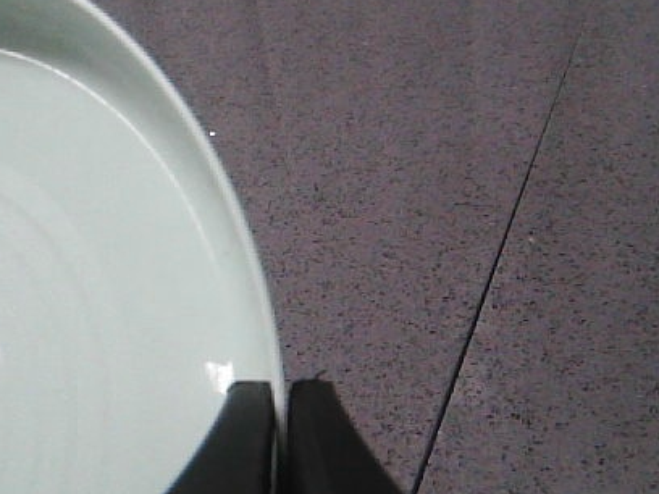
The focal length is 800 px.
- est. distance the spot at pixel x=367, y=10 to the spot at pixel x=252, y=126 (m): 0.196
- farther of the spot at pixel x=367, y=10 and the spot at pixel x=252, y=126: spot at pixel x=367, y=10
- measured distance the spot at pixel x=456, y=328 to the spot at pixel x=614, y=83 (m): 0.260
- Euclidean the spot at pixel x=385, y=447–the spot at pixel x=619, y=154 (m): 0.254
- the spot at pixel x=614, y=83 camera distance (m): 0.557
- depth of the spot at pixel x=76, y=489 (m): 0.140
- the spot at pixel x=456, y=328 observed depth (m): 0.392
- the spot at pixel x=619, y=154 observed depth (m): 0.491
